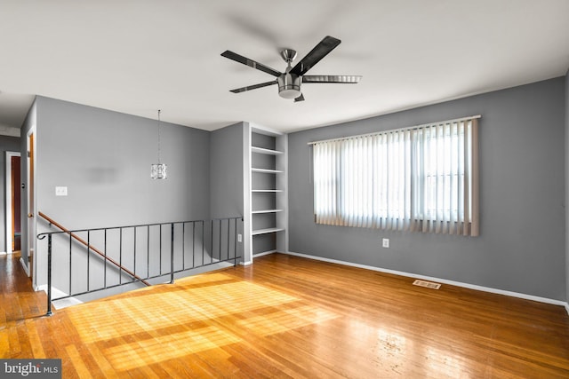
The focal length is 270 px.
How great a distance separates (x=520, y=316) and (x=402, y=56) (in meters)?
2.78

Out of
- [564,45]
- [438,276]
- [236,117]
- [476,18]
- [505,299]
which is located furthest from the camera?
[236,117]

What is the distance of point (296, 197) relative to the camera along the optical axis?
539 centimetres

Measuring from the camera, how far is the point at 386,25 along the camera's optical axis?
202 cm

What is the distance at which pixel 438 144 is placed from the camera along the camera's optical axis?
12.0ft

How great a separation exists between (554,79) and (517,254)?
1.98 metres

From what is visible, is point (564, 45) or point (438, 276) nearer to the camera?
point (564, 45)

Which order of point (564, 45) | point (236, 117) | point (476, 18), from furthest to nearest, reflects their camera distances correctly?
1. point (236, 117)
2. point (564, 45)
3. point (476, 18)

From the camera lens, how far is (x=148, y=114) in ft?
13.9

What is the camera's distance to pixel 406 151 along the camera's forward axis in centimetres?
396

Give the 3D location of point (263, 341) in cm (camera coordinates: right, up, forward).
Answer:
(-17, -126, 226)

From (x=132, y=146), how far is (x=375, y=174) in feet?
12.8

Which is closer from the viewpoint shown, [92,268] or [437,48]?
[437,48]

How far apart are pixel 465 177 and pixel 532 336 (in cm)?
181

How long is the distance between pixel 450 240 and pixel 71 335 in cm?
428

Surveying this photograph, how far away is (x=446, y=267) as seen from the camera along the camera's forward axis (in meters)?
3.67

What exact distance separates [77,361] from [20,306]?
1571 millimetres

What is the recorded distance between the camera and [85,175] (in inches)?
151

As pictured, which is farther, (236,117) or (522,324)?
(236,117)

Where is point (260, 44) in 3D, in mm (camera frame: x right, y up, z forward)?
(-196, 1208, 2264)

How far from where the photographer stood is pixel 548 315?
2695 mm

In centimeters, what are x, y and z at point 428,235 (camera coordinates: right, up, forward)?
(203, -65, 383)

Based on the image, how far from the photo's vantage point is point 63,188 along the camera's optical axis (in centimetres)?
362
